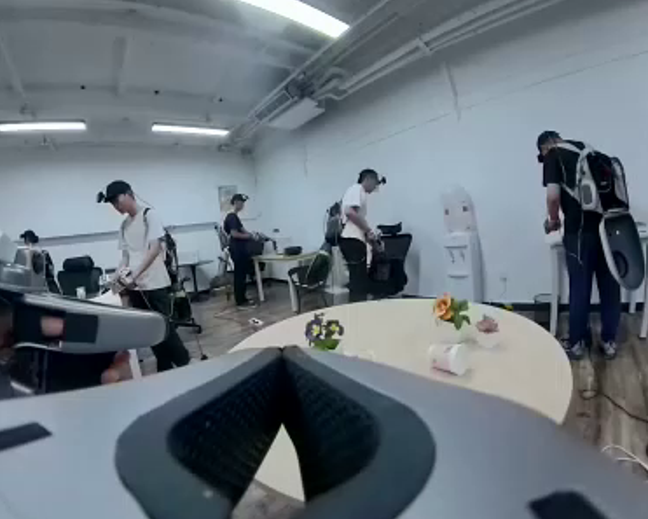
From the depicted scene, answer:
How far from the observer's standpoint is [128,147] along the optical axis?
12.200 feet

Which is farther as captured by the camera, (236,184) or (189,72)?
(236,184)

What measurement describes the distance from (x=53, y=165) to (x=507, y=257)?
648.1 centimetres

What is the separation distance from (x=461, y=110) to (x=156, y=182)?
4879mm

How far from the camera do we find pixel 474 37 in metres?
2.082

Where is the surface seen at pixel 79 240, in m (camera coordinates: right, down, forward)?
(-3.979, -0.179, 3.267)

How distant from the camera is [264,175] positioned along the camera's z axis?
5186 millimetres

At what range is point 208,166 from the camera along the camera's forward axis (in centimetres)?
476.0

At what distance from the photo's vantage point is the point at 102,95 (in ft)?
8.213

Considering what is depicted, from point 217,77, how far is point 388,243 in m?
3.266

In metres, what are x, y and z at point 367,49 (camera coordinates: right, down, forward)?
(0.623, -2.529, 2.661)

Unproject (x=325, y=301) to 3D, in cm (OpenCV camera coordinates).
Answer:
(2.7, 53.5, 340.7)

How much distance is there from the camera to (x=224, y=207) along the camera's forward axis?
196.11 inches

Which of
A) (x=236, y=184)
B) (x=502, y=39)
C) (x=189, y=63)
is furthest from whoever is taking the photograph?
(x=236, y=184)

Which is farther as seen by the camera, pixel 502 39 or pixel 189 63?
pixel 189 63

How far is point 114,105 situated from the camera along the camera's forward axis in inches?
105.16

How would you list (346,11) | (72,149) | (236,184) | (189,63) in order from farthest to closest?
(236,184)
(72,149)
(189,63)
(346,11)

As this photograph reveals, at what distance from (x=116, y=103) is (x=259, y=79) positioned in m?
2.198

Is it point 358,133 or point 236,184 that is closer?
point 358,133

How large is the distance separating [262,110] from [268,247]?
2.251 metres

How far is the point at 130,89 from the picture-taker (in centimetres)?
267.3

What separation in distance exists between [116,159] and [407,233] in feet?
15.997

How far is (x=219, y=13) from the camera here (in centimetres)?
182.5
